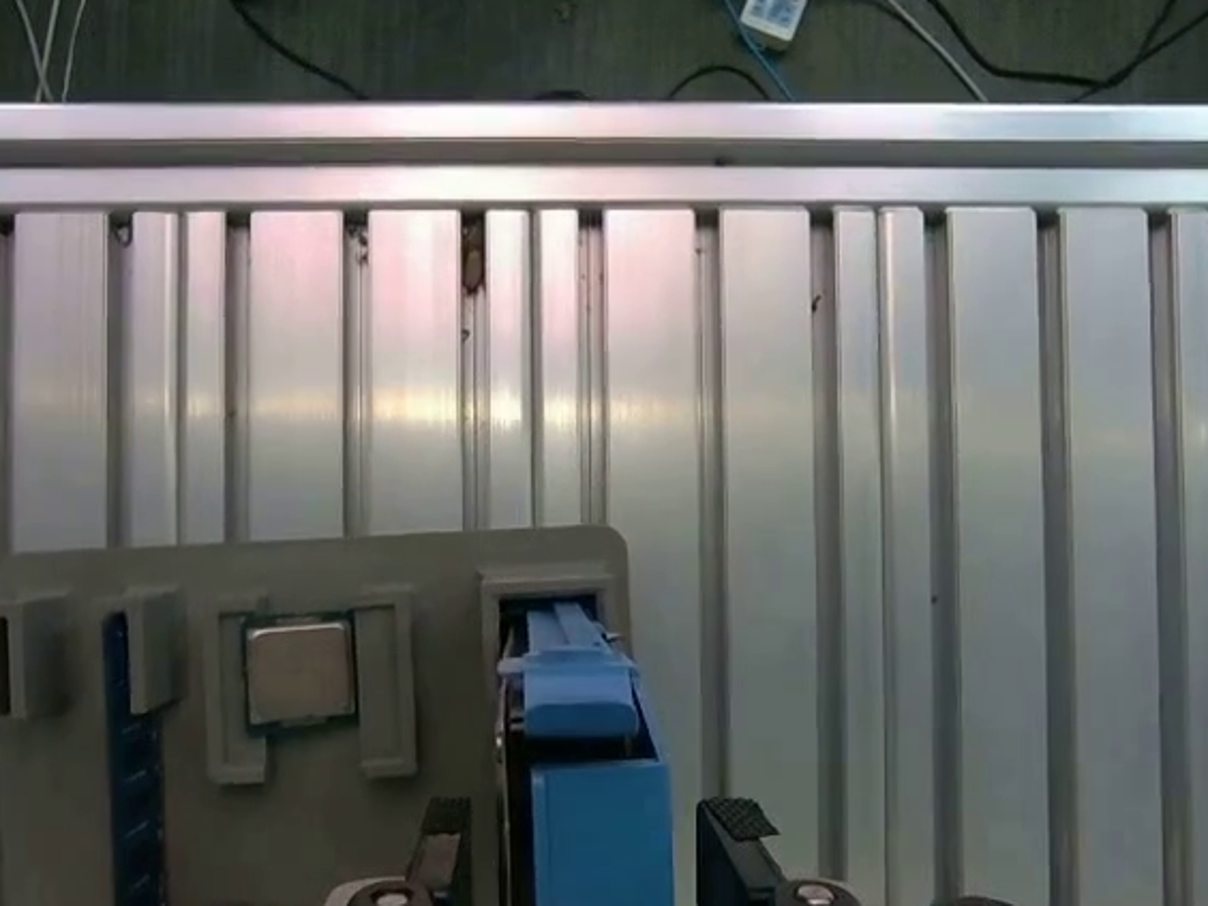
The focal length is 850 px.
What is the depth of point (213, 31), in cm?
113.8
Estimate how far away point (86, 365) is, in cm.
28.6
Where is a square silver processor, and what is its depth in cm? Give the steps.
Position in the image: (300, 669)
Edge pixels: (247, 674), (352, 669)
Apparent size = sqrt((352 - 247)**2 + (674 - 669)**2) = 105 px
Actual size ~ 3.2 cm
Distance = focal length * actual size / apparent size = 850 * 3.2 / 105 = 25.9 cm
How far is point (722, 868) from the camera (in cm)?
12.9
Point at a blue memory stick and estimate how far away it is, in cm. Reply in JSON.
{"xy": [116, 789], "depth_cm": 24.9}
